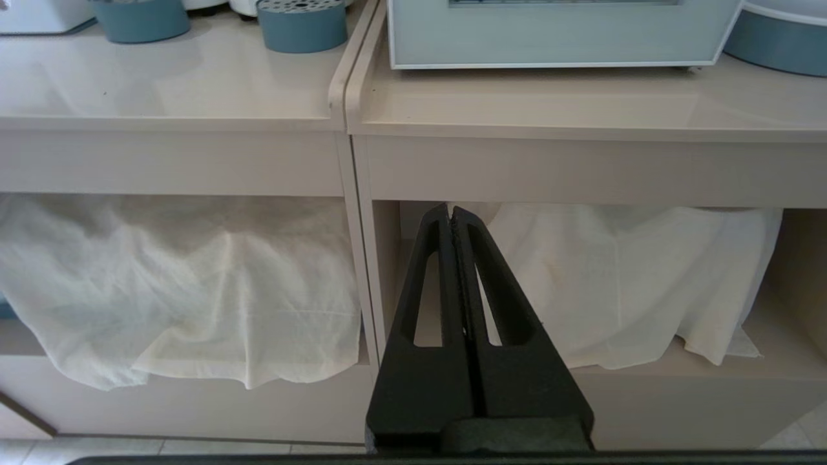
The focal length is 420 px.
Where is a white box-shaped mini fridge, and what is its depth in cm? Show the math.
Position in the image: (449, 33)
Endpoints: (389, 34), (728, 34)
Apparent span = 728 − 389 = 339 px
Actual span ≈ 37.6 cm
Distance = focal length × actual span ÷ apparent span = 420 × 37.6 ÷ 339 = 46.6 cm
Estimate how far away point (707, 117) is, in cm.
43.0
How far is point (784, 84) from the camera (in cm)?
48.7
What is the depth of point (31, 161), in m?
0.475
